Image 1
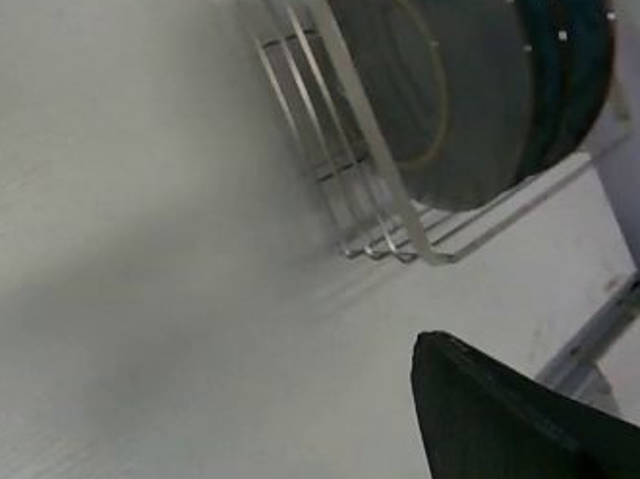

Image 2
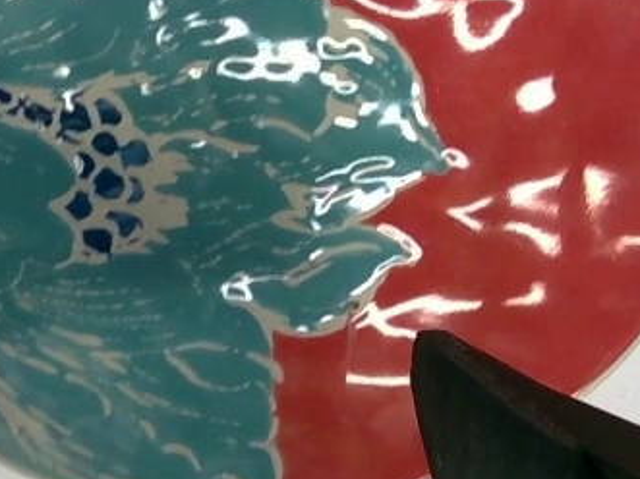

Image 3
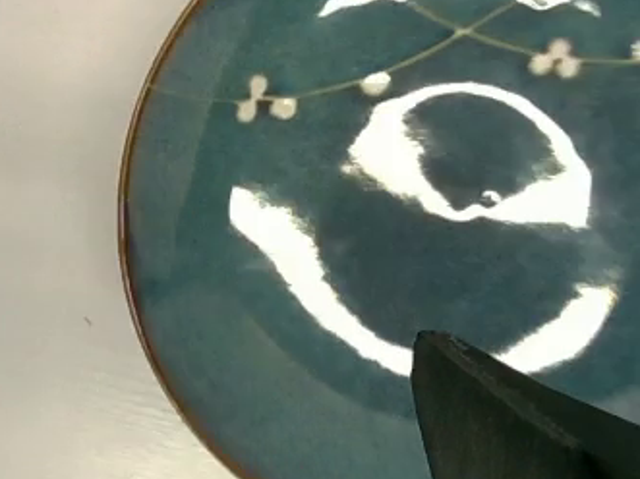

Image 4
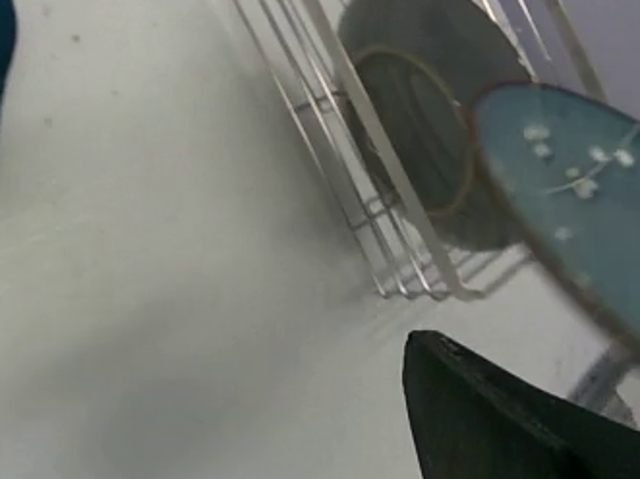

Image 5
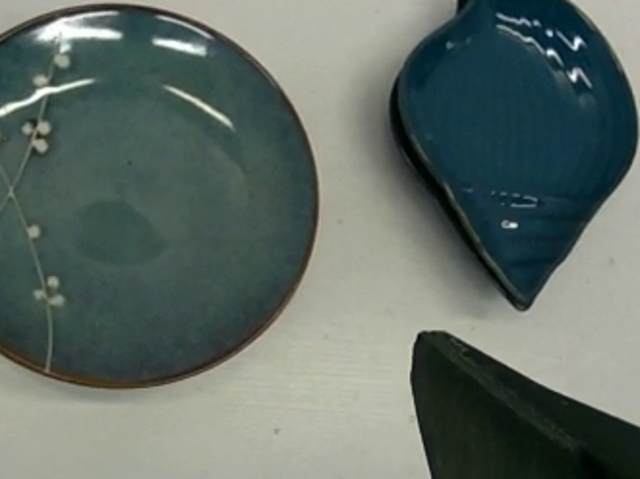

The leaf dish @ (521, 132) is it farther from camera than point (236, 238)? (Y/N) Y
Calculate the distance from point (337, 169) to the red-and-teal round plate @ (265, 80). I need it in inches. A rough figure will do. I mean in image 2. I get 1 inch.
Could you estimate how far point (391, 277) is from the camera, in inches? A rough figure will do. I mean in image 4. Maybe 26 inches.
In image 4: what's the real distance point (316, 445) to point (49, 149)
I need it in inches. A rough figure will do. 12 inches
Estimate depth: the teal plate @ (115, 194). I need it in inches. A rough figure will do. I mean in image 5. 16 inches, roughly.
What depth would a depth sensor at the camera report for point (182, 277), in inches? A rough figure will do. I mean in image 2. Estimated at 7 inches.
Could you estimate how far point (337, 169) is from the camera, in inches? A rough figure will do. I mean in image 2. The depth is 7 inches.
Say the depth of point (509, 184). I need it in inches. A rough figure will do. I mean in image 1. Roughly 19 inches.
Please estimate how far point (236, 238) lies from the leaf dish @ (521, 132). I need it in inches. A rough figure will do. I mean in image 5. Estimated: 8 inches.
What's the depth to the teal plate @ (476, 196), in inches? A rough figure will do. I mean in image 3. I'd say 10 inches.
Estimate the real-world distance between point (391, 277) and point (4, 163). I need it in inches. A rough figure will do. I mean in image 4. It's about 13 inches.
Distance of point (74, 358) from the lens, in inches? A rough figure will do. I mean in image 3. The depth is 11 inches.
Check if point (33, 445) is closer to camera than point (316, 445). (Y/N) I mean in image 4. Y
